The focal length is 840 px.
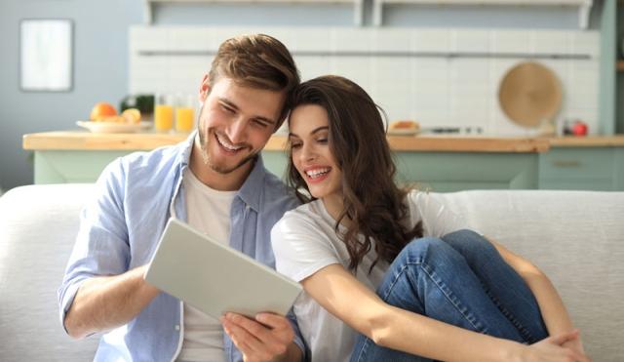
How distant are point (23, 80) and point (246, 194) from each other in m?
4.11

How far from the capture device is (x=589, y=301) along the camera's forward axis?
214 cm

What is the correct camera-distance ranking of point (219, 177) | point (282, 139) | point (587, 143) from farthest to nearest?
point (587, 143) → point (282, 139) → point (219, 177)

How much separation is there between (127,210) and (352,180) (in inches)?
20.4

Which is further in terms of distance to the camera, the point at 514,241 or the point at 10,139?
the point at 10,139

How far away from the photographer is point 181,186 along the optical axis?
201 cm

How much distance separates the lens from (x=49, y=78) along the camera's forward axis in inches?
222

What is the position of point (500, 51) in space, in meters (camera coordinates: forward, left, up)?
(5.62, -1.26, 0.87)

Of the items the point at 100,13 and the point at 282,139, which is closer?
the point at 282,139

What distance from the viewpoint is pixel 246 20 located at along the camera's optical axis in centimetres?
562

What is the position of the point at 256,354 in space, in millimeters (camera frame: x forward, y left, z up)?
(1611, 105, -332)

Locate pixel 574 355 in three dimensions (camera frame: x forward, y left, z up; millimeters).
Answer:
(1571, -491, -326)

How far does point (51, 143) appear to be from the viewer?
3186 mm

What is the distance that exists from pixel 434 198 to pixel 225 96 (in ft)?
2.10

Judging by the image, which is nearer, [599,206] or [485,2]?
[599,206]

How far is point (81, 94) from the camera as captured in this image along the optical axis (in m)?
5.64

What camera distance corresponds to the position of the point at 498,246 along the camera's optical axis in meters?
1.99

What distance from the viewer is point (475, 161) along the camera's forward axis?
329 centimetres

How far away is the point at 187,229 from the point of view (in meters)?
1.39

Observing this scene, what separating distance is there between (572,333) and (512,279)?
203mm

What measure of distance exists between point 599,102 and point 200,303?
468cm

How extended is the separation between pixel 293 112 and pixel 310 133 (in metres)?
0.07

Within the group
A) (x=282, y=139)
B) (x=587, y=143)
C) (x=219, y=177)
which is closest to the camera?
(x=219, y=177)
